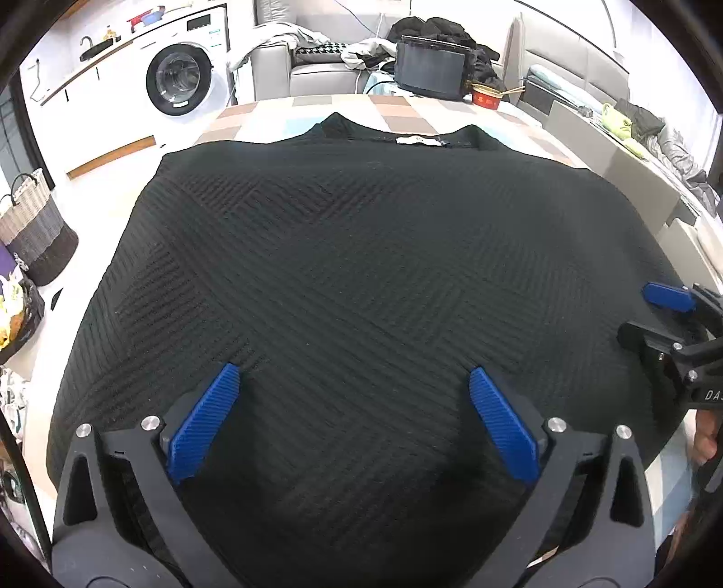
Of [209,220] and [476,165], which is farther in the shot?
[476,165]

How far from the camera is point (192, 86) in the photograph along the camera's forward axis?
1160mm

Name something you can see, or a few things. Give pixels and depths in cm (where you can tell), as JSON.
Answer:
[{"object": "washing machine", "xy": [180, 81], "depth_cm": 113.3}, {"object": "woven basket", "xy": [32, 235]}, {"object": "checked tablecloth", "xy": [406, 108], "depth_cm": 40.0}, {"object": "black knit garment", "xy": [361, 249], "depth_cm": 17.1}]

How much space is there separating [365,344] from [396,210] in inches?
4.29

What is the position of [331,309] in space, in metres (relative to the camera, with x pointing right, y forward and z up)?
(-0.011, 0.142, -0.012)

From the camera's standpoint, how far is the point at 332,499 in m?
0.090

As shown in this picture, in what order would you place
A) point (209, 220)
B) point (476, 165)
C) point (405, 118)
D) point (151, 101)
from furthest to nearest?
point (151, 101) → point (405, 118) → point (476, 165) → point (209, 220)

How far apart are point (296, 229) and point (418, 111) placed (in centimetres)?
36.4

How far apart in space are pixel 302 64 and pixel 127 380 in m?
1.726

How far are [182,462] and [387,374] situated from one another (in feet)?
0.307

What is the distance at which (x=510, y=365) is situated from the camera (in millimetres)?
126

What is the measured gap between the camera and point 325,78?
1.164 metres

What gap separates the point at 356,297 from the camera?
14.8 centimetres

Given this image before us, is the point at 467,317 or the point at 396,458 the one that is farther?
the point at 467,317

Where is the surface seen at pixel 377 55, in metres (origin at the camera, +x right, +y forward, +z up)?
(0.127, 1.113, 1.232)

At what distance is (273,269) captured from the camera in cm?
15.7

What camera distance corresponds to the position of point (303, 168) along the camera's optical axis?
0.226 m

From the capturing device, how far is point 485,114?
17.06 inches
